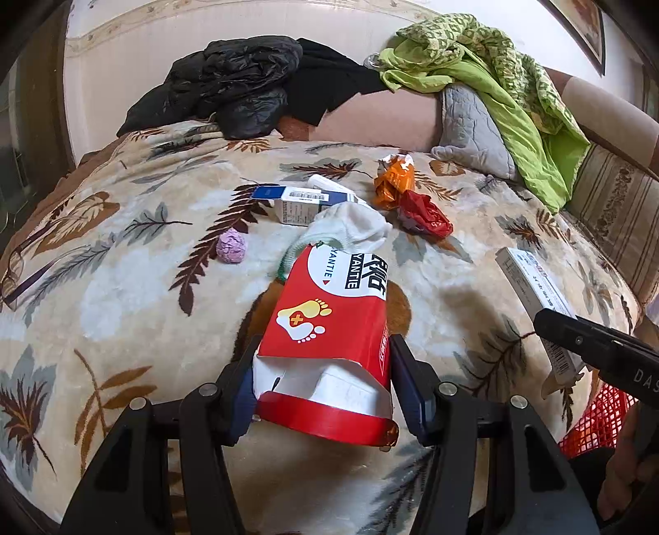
> Roughly how far is the blue-and-white carton at (296,202) from the white sock at (350,229) in the actual scene?
Options: 7 centimetres | 4 centimetres
7 centimetres
> Roughly how far is the small lilac paper ball at (231,246) from the leaf-patterned blanket at (123,288) in the actual scene?
Options: 7 centimetres | 11 centimetres | 3 centimetres | 5 centimetres
11 centimetres
> Roughly how far is the crumpled orange wrapper at (393,183) from the crumpled red wrapper at (424,214) in the actual scene?
Options: 6 centimetres | 4 centimetres
6 centimetres
> Roughly how far is the white tube at (329,183) from the torn red-and-white foot-patch carton at (329,325) in the actual scene?
Options: 24 centimetres | 36 centimetres | 55 centimetres
24 centimetres
> Roughly how far is pixel (256,132) from pixel (331,298) in the actual scene?
Options: 24 centimetres | 53 centimetres
53 centimetres
> Roughly how far is pixel (406,138) from pixel (303,116) in the actual scene?
Options: 30 centimetres | 19 centimetres
30 centimetres
> Estimate the distance between the camera and the white sock at (350,229).
Options: 21 centimetres | 11 centimetres | 6 centimetres
21 centimetres
> So how far away from us is the white tube at (329,183) in this picture?
Options: 12 centimetres | 18 centimetres | 30 centimetres | 7 centimetres
30 centimetres
